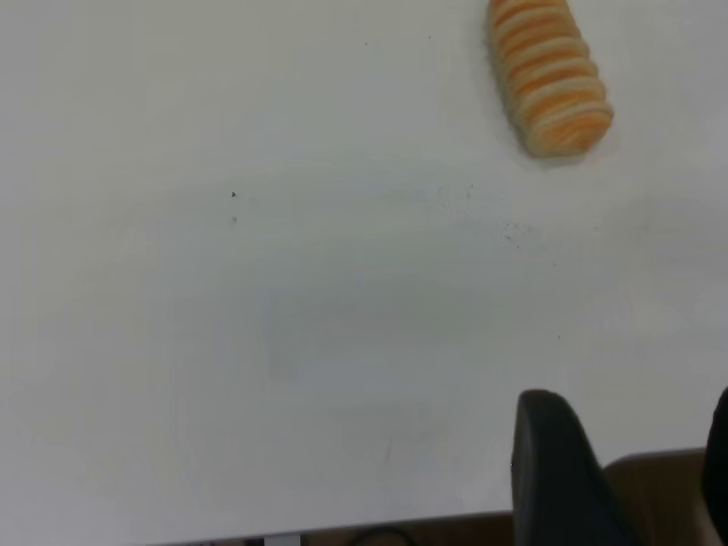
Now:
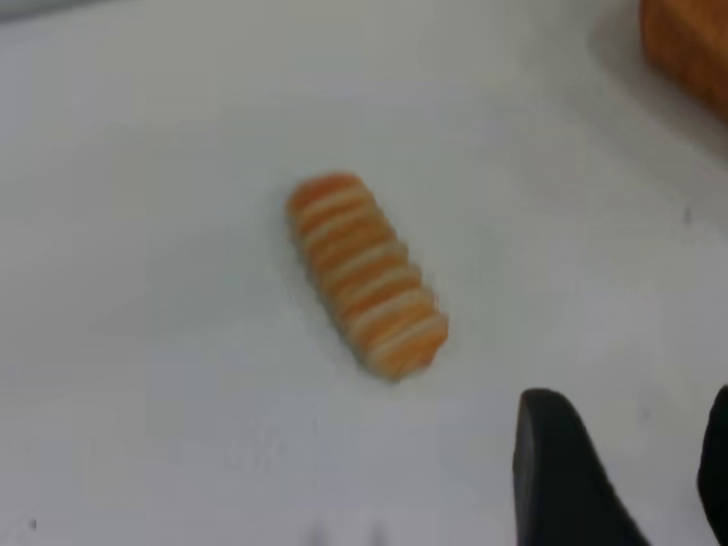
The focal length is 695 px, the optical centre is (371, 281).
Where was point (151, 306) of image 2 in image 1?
[354, 72]
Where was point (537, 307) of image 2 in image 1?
[706, 130]
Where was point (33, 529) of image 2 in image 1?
[233, 209]
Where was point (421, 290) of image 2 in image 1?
[594, 80]
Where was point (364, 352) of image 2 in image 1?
[527, 127]
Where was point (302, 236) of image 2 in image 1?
[494, 31]
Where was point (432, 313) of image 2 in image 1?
[601, 100]
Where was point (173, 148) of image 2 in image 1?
out of view
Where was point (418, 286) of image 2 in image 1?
[592, 76]
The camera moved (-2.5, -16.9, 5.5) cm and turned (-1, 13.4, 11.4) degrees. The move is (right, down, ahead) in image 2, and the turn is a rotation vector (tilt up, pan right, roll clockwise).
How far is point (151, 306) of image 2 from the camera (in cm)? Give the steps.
Match in image 1: (354, 72)
Lens distortion: small
Without the rotation = (354, 72) rotated by (1, -13.4, -11.4) degrees = (143, 74)
Shift in y = 74 - 306 = -232 px
Pixels from centre = 74 - 281 = -207 px
Depth = (focal length * move down - pixels from centre * move ahead) / shift = (695 * (-16.9) - (-207) * 5.5) / (-232) = (-11745.5 - (-1138.5)) / (-232) = -10607 / (-232) = 45.7 cm
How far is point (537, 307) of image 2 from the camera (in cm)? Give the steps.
Match in image 1: (706, 130)
Lens distortion: small
Without the rotation = (706, 130) rotated by (1, -13.4, -11.4) degrees = (491, 85)
Shift in y = 85 - 307 = -222 px
Pixels from centre = 85 - 281 = -196 px
Depth = (focal length * move down - pixels from centre * move ahead) / shift = (695 * (-16.9) - (-196) * 5.5) / (-222) = (-11745.5 - (-1078)) / (-222) = -10667.5 / (-222) = 48.1 cm
